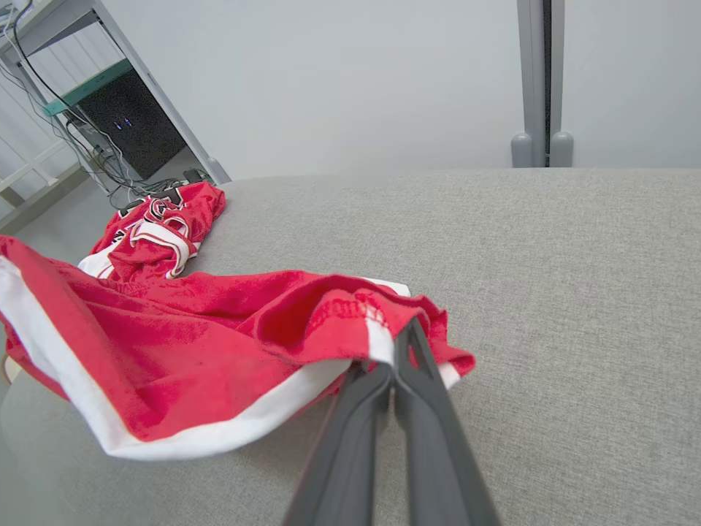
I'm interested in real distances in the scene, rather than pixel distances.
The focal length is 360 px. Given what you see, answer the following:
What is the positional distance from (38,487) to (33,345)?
0.923 feet

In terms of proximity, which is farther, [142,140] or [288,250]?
[142,140]

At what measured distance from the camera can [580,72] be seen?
552 millimetres

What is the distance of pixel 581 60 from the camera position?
54.1 centimetres

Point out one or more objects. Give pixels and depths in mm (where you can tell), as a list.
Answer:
- dark box (116, 116): 1786 mm
- garment (197, 343)

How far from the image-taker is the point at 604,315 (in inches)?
9.02

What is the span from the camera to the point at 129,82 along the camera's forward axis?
1.840 m

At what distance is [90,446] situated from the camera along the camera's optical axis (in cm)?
34.5

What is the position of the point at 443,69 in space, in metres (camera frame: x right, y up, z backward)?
(0.170, 0.351, -0.667)

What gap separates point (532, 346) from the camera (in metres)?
0.232

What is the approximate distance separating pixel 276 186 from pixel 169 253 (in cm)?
21.1

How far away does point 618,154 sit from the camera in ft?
1.972

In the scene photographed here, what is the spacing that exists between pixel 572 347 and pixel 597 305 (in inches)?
1.61

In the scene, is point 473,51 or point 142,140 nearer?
point 473,51

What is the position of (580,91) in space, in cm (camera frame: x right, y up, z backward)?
(37.6, 28.2, -57.0)

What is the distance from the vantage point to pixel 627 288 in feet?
0.779

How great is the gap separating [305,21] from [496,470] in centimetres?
82.3
